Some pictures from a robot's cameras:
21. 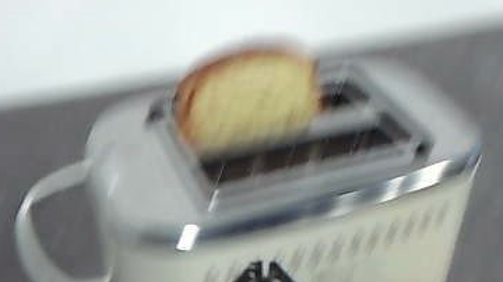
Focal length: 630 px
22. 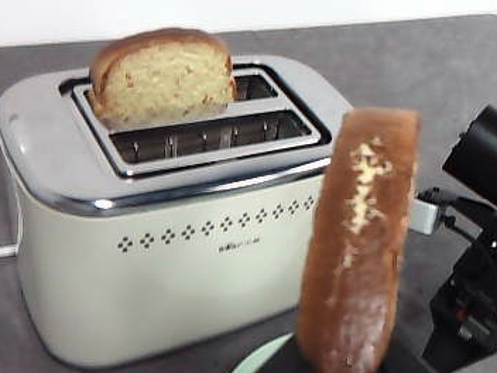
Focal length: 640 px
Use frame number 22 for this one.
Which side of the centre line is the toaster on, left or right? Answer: left
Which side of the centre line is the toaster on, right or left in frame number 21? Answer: right
